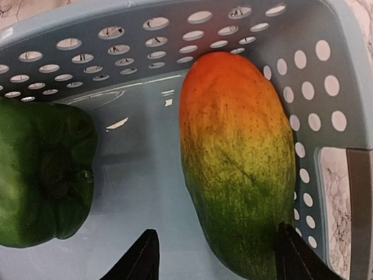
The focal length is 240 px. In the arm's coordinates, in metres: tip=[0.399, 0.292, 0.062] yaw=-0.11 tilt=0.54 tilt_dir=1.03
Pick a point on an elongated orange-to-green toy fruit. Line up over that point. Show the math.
Elongated orange-to-green toy fruit: pixel (235, 164)
Where the gripper would land: (214, 239)
Error right in the picture ≈ 0.007 m
Error up in the picture ≈ 0.035 m
Picture right, in the arm's axes = (cos(yaw), sin(yaw)) = (cos(-0.11), sin(-0.11)) = (0.994, -0.110)
Picture up, in the arm's axes = (-sin(yaw), cos(yaw)) = (0.110, 0.994)
Move = error right · picture right + error up · picture up = 0.007 · (0.994, -0.110) + 0.035 · (0.110, 0.994) = (0.011, 0.034) m
Target = tip + move = (0.399, 0.292) + (0.011, 0.034) = (0.410, 0.326) m
Length of the move = √(0.011² + 0.034²) = 0.036 m
Lined up before the move (within 0.02 m)? 0.036 ≥ 0.02, so no
